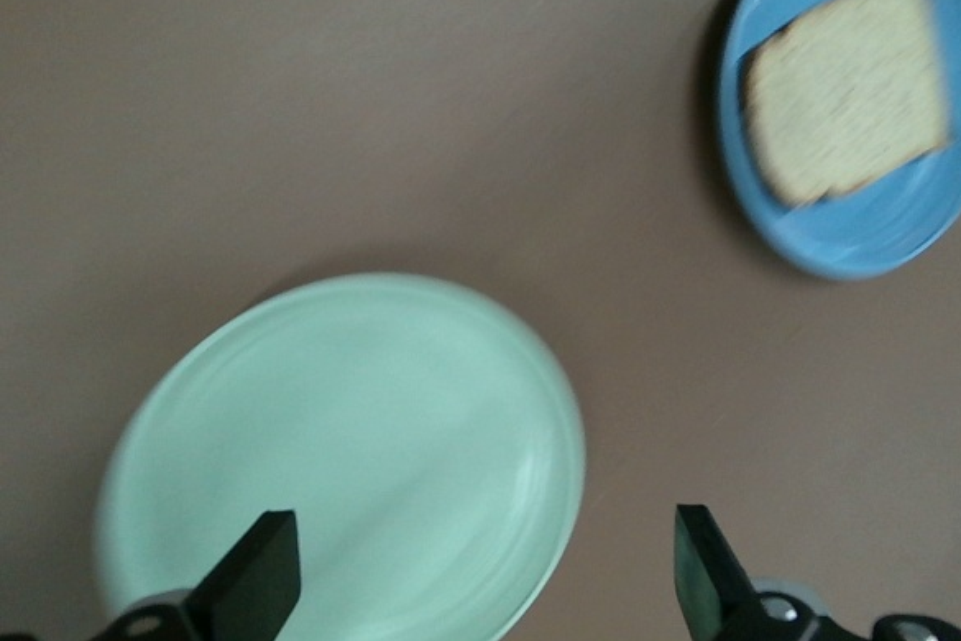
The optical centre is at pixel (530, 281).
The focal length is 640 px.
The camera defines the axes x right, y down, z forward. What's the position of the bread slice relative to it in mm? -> (171, -106, 344)
